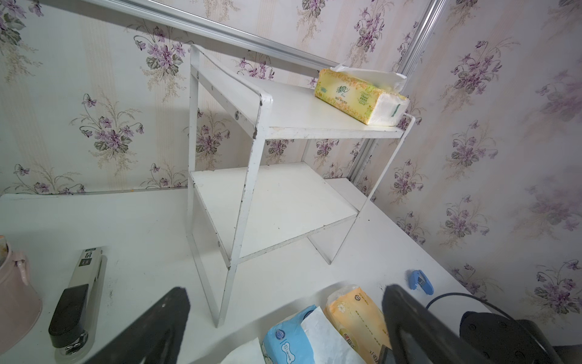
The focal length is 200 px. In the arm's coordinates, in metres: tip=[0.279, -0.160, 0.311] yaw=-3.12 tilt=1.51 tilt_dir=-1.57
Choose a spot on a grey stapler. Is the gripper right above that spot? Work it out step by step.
Grey stapler: pixel (79, 293)
Where the gripper would land: below the picture
Error right in the picture ≈ -0.225 m
Error up in the picture ≈ 0.112 m
Picture right, in the arm's axes = (cos(yaw), sin(yaw)) = (cos(-3.12), sin(-3.12)) = (-1.000, -0.022)
Picture up, in the arm's axes = (-sin(yaw), cos(yaw)) = (0.022, -1.000)
Move = error right × picture right + error up × picture up = -0.225 × (-1.000, -0.022) + 0.112 × (0.022, -1.000) = (0.227, -0.107) m
New position = tip + move = (0.279, -0.160) + (0.227, -0.107) = (0.506, -0.267) m
Distance to move = √(0.227² + (-0.107)²) = 0.251 m
Lined up (within 0.02 m)? 0.251 ≥ 0.02, so no
